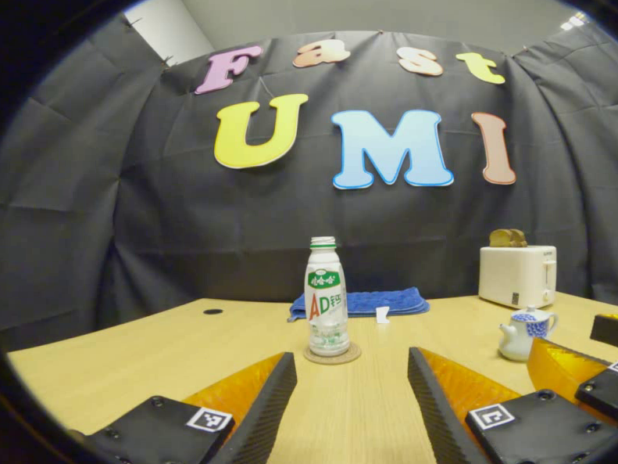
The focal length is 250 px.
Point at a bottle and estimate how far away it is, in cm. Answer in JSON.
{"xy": [326, 296], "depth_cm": 35.1}
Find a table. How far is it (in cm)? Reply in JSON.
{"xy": [346, 421], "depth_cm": 20.0}
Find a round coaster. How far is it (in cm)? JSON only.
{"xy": [351, 356], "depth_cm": 36.2}
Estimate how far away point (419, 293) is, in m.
0.71
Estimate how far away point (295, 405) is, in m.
0.23
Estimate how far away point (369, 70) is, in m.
0.72
